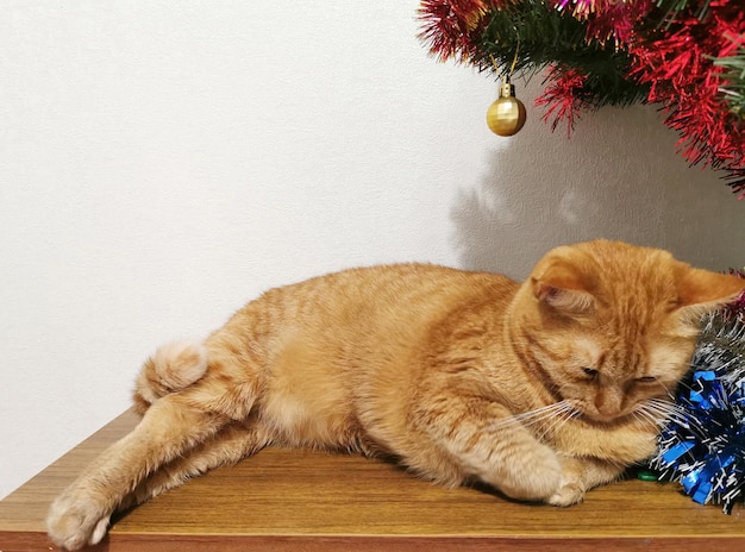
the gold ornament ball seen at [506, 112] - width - 0.028 metres
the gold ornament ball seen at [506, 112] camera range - 0.698 metres
